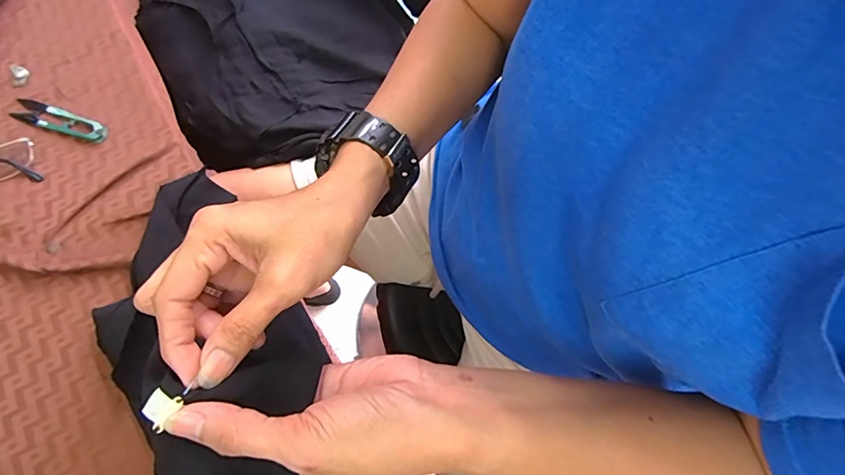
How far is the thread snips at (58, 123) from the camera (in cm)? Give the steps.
Edge pixels: (11, 112), (105, 140)
True span: about 9.8 cm
Span in the image = sqrt((105 - 11)^2 + (140 - 112)^2) = 98 px
Focal length: about 440 px
Depth = focal length * true span / span in the image = 440 * 9.8 / 98 = 44.0 cm
